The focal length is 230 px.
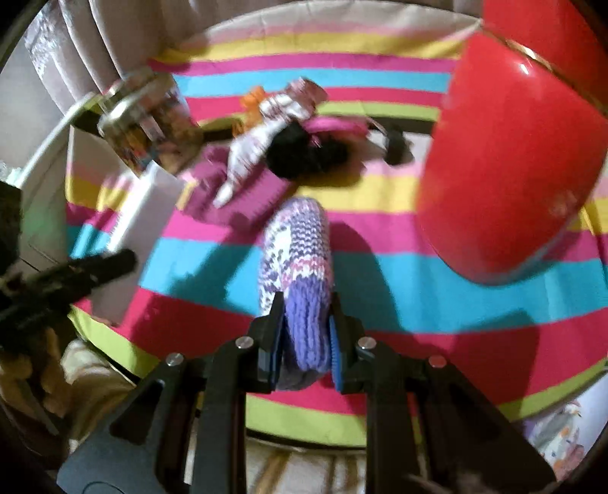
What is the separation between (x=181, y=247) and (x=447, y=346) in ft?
0.894

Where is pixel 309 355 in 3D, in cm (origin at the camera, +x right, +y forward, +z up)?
(0.1, 8.8, -4.9)

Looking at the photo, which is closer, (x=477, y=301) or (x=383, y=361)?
(x=383, y=361)

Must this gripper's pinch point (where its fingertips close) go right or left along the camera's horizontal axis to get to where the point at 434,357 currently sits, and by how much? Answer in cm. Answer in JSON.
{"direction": "right", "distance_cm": 4.6}

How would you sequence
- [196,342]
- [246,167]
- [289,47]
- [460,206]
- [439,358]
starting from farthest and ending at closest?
[289,47] → [246,167] → [196,342] → [460,206] → [439,358]

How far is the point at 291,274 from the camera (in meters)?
0.108

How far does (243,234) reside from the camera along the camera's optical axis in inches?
8.84

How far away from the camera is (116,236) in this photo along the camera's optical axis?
13.3 cm

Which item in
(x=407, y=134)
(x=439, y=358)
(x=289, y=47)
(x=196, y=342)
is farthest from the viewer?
(x=289, y=47)

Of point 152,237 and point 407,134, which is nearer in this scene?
point 152,237

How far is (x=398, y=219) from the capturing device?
20.1cm

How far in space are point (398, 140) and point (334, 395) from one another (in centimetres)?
24.4

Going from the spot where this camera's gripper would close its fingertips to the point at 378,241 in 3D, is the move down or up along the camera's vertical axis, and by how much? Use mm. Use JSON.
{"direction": "up", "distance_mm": 33}

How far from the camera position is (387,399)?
0.170 feet

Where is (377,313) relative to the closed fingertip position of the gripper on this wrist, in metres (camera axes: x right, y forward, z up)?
(0.052, 0.036, -0.021)

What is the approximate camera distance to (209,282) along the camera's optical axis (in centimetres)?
20.5

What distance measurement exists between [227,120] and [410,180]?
322 mm

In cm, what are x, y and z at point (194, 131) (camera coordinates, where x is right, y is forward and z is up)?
(-17.7, 31.1, 16.5)

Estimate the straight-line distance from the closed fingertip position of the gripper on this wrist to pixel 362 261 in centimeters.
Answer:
7.6

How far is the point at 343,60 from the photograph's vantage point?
1.208ft

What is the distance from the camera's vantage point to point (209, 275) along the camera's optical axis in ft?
0.685

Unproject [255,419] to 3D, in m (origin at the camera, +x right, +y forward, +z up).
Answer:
(-0.040, 0.139, -0.143)

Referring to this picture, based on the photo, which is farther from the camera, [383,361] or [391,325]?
[391,325]

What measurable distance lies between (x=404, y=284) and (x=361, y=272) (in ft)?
0.122

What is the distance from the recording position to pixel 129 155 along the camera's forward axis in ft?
0.811

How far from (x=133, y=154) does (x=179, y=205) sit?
11.3 cm

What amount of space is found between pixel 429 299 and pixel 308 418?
13.0cm
